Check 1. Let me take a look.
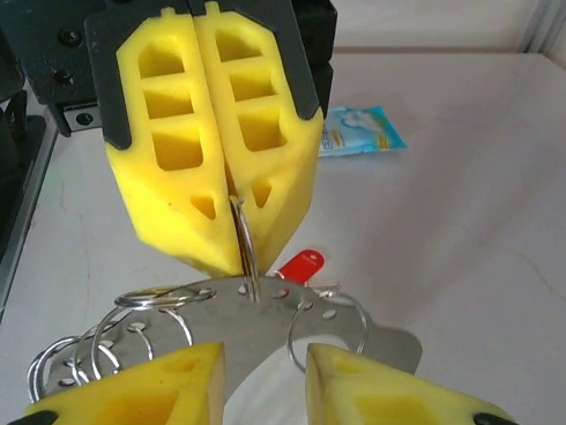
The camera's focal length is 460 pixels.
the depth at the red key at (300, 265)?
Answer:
14.2 in
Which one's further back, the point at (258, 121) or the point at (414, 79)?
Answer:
the point at (414, 79)
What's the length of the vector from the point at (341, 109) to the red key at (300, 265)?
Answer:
9.0 in
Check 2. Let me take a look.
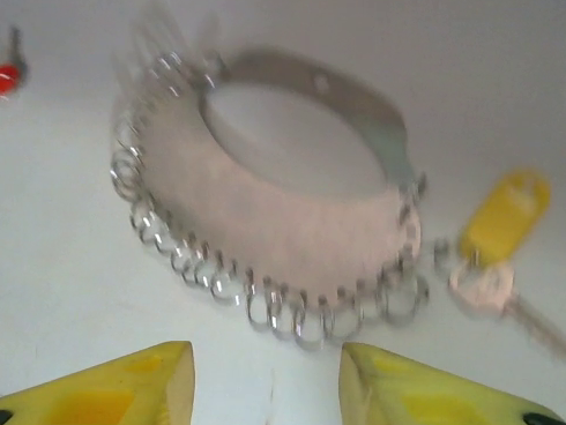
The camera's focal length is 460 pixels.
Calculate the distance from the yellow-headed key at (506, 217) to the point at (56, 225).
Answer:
9.9 in
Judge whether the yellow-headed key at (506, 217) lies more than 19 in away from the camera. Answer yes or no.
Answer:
no
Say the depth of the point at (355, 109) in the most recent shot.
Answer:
9.3 in
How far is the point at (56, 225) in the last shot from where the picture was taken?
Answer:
10.9 in
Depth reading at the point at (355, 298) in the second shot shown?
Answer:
8.5 in
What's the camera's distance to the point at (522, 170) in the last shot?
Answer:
8.2 in
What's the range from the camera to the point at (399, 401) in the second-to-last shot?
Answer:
2.9 in
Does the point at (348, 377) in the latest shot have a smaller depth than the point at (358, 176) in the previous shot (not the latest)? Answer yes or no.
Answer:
yes
